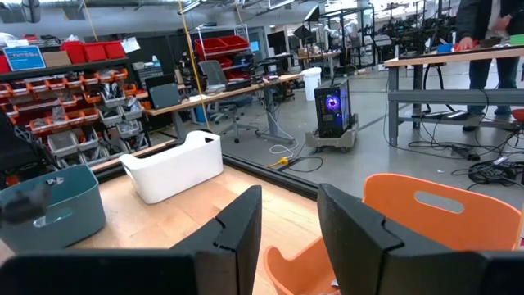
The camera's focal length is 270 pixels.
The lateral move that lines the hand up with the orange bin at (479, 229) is 19.6 cm right.
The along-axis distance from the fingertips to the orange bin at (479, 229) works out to 11.4 cm.
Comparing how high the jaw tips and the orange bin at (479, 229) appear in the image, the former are higher.
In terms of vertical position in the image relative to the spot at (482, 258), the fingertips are further up.
